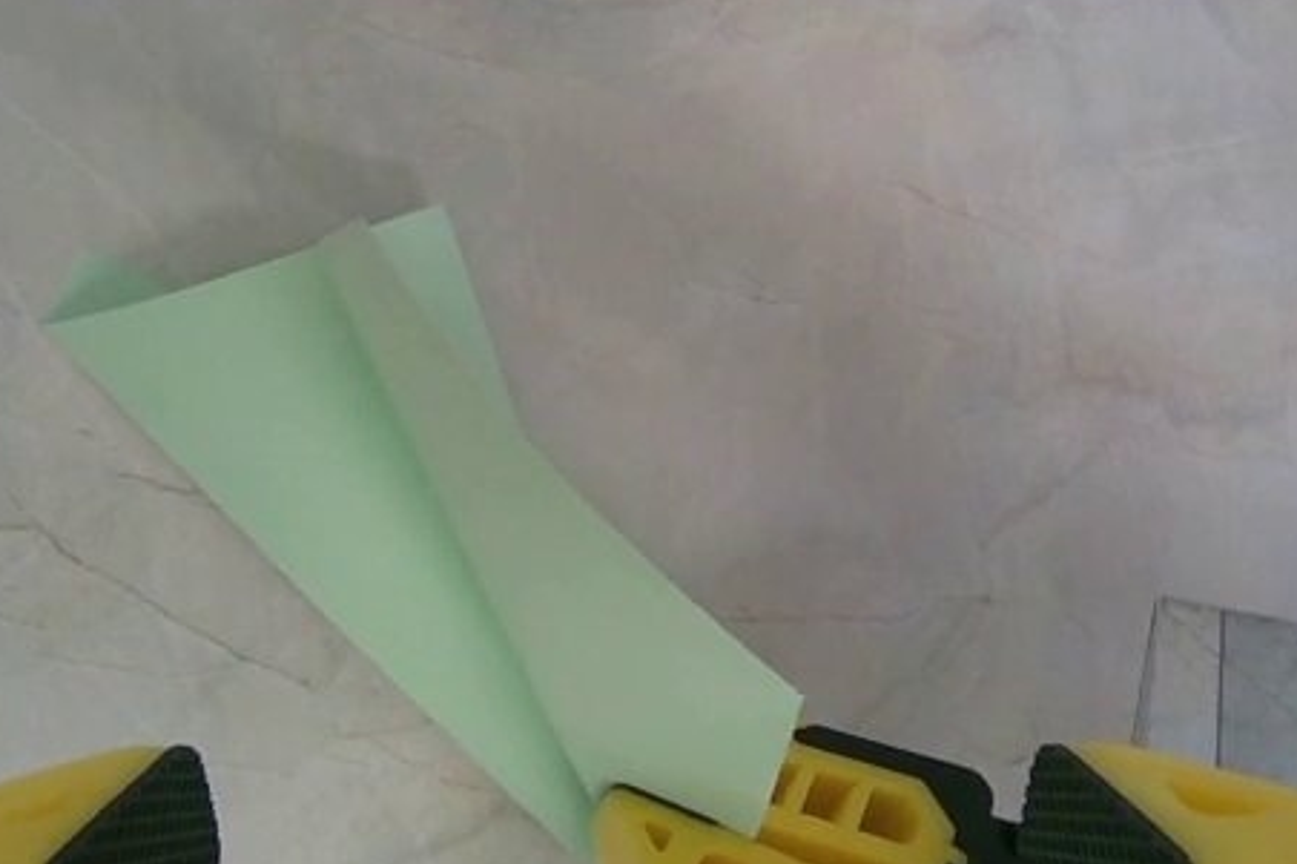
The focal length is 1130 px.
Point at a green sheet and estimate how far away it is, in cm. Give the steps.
Position in the image: (319, 386)
Edges: (244, 271), (761, 805)
Size in pixels = √((761 − 244)² + (805 − 271)²) = 743 px
Real size ≈ 13.6 cm
Distance from the camera = focal length × real size ÷ size in pixels = 1130 × 13.6 ÷ 743 = 20.7 cm
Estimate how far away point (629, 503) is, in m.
0.262
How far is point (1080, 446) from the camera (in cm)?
36.8
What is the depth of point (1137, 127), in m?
0.389
